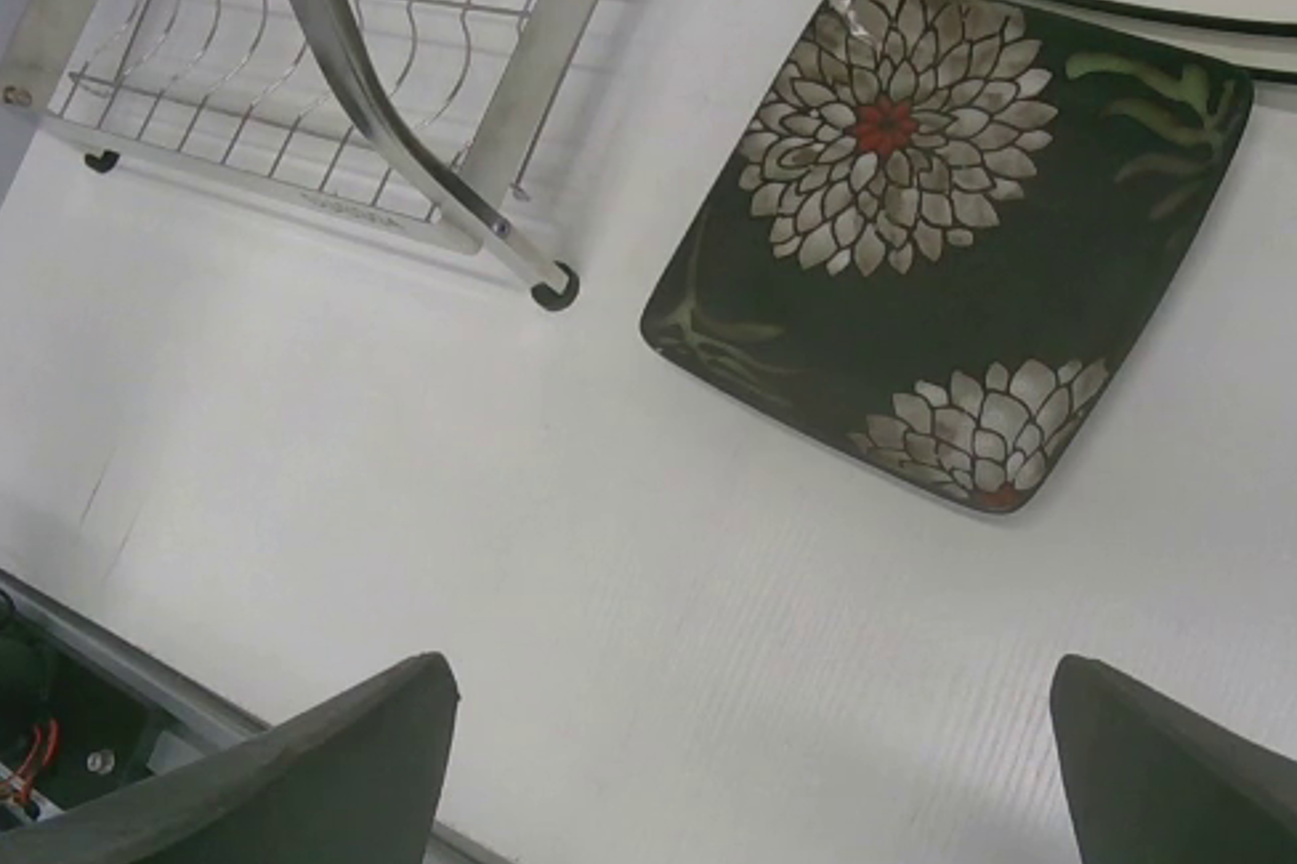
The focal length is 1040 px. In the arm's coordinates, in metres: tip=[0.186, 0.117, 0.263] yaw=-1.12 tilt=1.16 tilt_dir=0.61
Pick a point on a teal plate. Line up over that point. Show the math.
Teal plate: at (942, 235)
Where the gripper would land: (993, 775)
Gap right in the picture ≈ -0.006 m
Gap up in the picture ≈ 0.216 m
Picture right, in the arm's axes = (cos(yaw), sin(yaw)) = (cos(-1.12), sin(-1.12)) = (0.436, -0.900)
Picture up, in the arm's axes = (-sin(yaw), cos(yaw)) = (0.900, 0.436)
Move = gap right × picture right + gap up × picture up = -0.006 × (0.436, -0.900) + 0.216 × (0.900, 0.436) = (0.192, 0.100) m
New position = tip + move = (0.186, 0.117) + (0.192, 0.100) = (0.378, 0.217) m
Length of the move = √(0.192² + 0.100²) = 0.216 m
Lined up before the move (within 0.02 m)? 0.216 ≥ 0.02, so no
